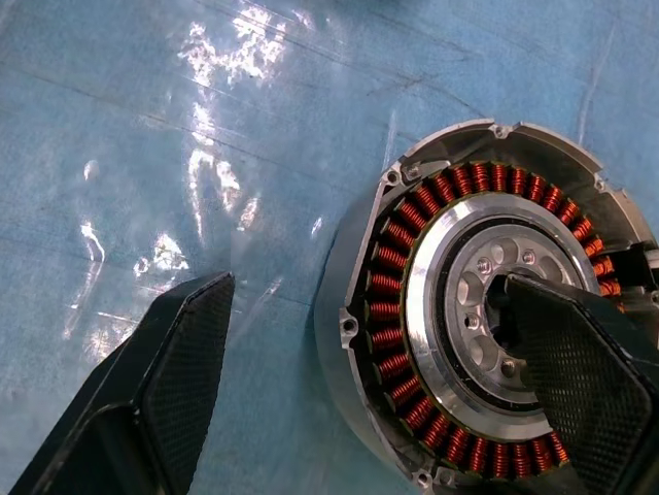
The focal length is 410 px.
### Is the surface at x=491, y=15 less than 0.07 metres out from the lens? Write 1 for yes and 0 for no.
0

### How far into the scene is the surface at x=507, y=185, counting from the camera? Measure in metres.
about 0.110 metres

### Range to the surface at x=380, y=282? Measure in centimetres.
about 9.8 centimetres

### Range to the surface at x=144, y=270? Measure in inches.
about 4.0 inches

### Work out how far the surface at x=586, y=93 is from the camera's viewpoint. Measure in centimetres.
about 16.4 centimetres

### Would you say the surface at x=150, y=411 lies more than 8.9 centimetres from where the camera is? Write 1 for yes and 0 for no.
0

